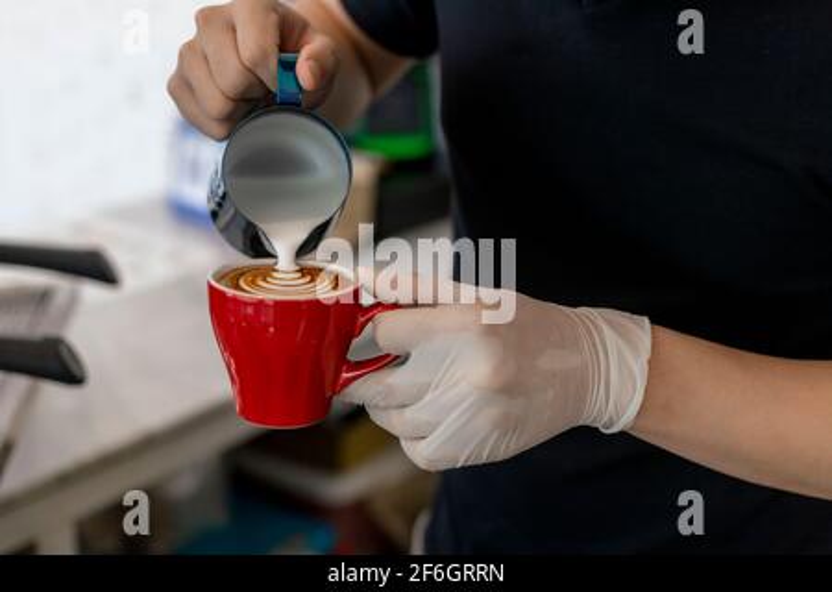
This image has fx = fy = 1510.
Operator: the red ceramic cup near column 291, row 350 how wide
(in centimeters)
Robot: approximately 9.7 centimeters
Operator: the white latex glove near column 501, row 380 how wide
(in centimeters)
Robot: approximately 8.5 centimeters
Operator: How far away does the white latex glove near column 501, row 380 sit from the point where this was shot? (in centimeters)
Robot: approximately 82.2 centimeters
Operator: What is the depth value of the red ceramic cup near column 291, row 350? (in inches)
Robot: approximately 32.0 inches
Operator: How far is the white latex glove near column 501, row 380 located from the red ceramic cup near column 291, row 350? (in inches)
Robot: approximately 4.5 inches
